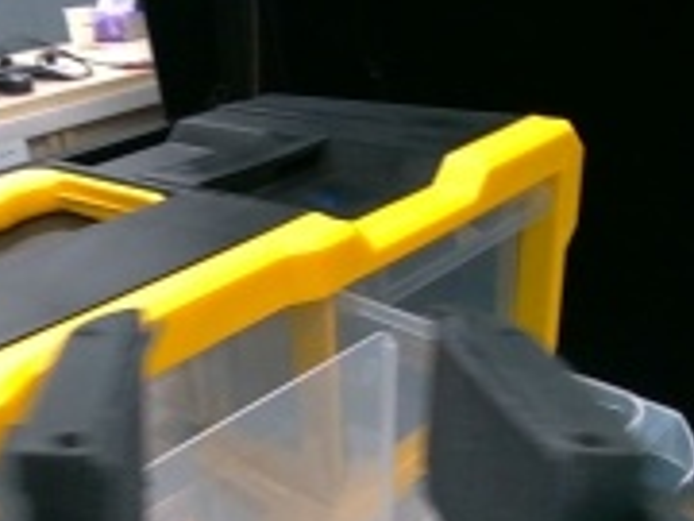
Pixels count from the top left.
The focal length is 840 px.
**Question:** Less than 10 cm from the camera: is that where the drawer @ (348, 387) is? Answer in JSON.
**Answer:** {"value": false}

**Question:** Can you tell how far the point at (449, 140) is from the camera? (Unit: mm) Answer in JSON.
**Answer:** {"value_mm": 311}

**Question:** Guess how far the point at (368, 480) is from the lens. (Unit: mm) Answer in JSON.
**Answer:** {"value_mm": 236}

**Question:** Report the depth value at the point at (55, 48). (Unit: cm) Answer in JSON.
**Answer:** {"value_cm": 188.5}

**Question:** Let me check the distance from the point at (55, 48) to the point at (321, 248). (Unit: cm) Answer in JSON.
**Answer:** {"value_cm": 185.1}

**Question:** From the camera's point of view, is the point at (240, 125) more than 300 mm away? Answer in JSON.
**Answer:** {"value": true}

